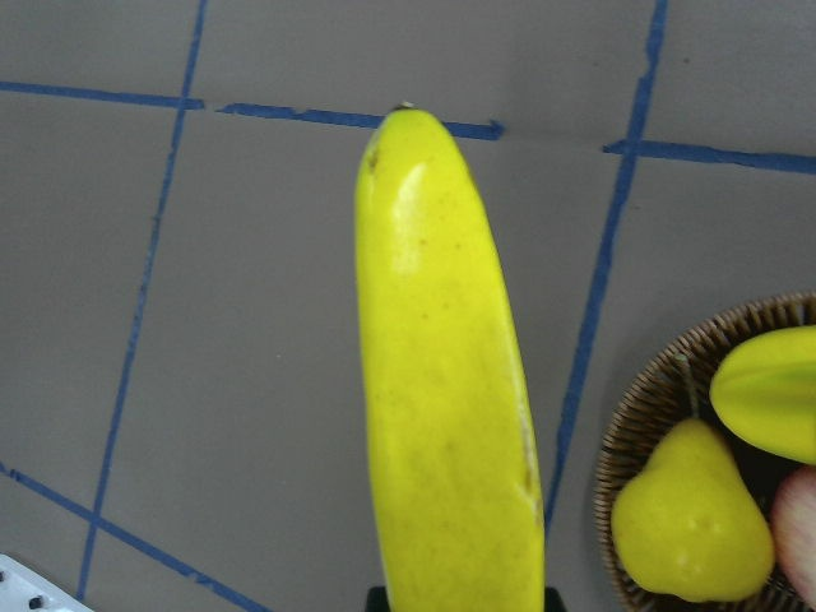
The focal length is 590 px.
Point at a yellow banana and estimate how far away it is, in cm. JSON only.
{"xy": [451, 440], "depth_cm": 11.9}
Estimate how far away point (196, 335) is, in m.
0.520
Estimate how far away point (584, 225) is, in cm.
38.9
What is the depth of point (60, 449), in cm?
58.3
